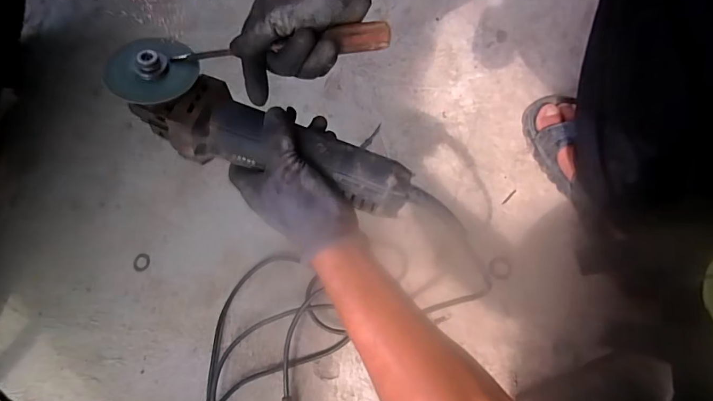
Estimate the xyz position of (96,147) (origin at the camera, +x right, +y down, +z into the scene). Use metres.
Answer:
(-0.495, -0.101, 0.731)

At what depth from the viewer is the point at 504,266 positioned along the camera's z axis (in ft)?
1.940

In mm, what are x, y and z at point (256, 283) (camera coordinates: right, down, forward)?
(-153, 125, 611)

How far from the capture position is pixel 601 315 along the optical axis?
57.6cm

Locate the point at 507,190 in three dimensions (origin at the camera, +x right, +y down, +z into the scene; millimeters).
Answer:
(219, -15, 613)

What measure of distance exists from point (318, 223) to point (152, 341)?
0.438 m

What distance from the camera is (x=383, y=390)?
30.8cm

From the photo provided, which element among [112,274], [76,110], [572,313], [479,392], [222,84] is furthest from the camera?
[76,110]

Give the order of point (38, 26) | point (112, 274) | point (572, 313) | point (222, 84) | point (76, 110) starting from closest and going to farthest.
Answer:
point (222, 84) < point (572, 313) < point (112, 274) < point (76, 110) < point (38, 26)

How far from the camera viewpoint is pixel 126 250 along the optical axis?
64.8cm

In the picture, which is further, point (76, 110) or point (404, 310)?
point (76, 110)

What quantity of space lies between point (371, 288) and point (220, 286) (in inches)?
14.65

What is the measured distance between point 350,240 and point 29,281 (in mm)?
645

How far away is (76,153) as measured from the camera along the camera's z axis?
2.428 ft

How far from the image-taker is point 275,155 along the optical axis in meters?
0.331

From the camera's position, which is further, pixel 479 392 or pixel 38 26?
pixel 38 26

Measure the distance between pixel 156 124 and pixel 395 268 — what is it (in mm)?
377

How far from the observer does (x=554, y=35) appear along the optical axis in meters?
0.677

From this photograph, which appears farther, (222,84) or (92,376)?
(92,376)

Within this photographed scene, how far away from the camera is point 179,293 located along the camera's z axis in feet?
2.033

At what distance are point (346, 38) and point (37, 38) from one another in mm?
866

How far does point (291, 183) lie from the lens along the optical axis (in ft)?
1.062

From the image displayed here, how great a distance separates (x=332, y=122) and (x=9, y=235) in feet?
2.048
